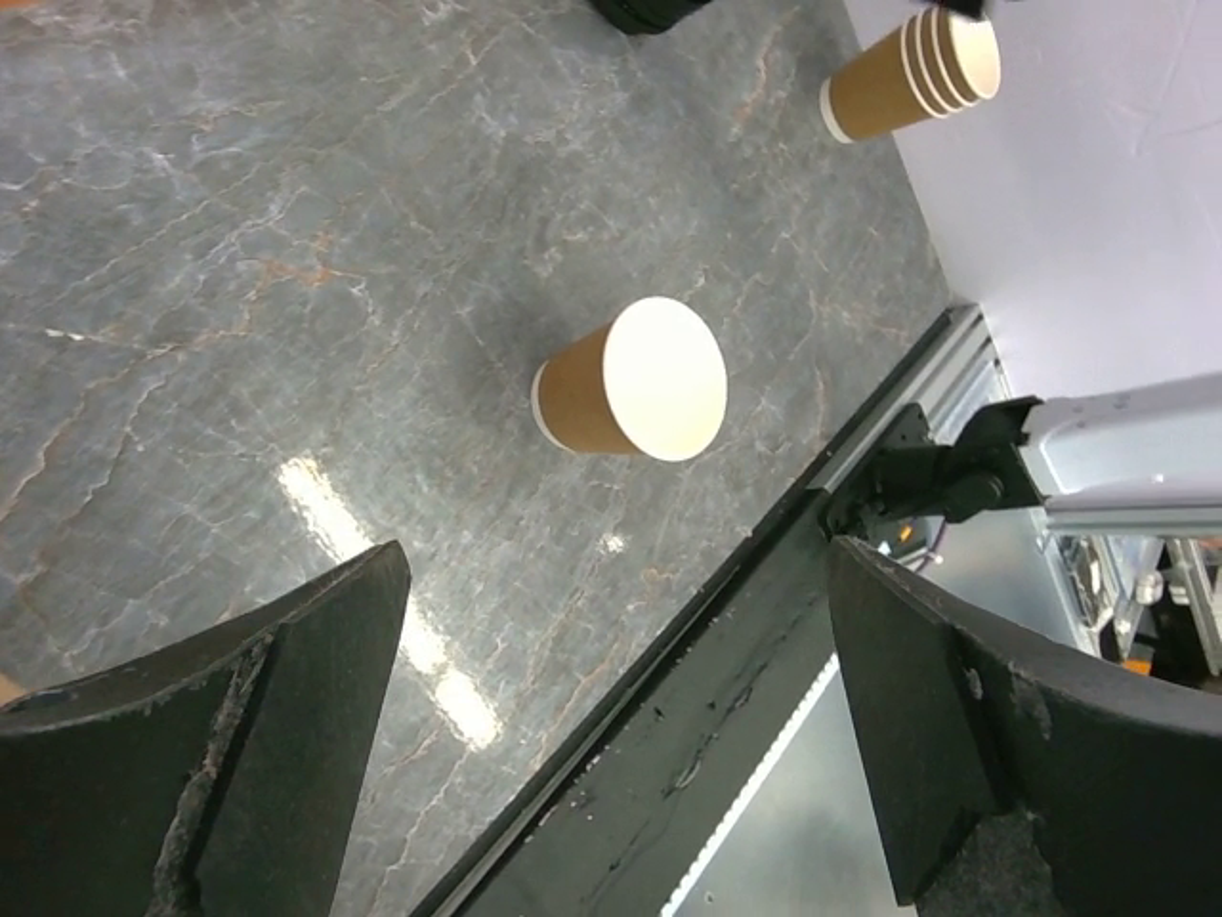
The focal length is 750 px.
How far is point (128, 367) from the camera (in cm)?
32.3
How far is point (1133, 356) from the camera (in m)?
0.787
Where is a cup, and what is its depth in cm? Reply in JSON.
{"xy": [638, 386], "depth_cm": 39.0}
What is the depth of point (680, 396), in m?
0.408
